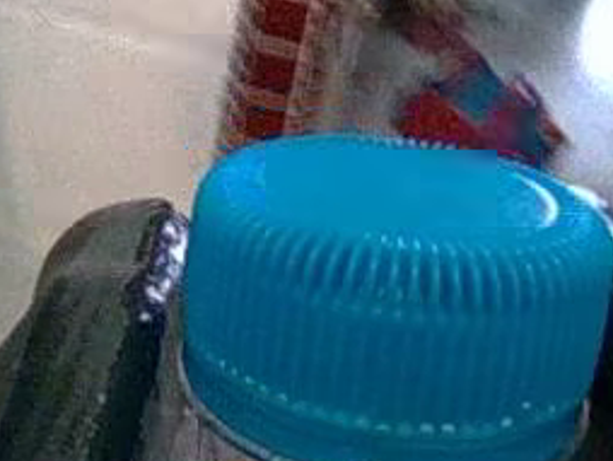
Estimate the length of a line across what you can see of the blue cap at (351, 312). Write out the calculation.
Physical size ≈ 2.9 cm
Edges: (185, 290), (598, 345)
Apparent size = √((598 - 185)² + (345 - 290)²) = 417 px
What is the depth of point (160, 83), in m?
0.809
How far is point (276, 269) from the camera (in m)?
0.063
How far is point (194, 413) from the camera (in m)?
0.072
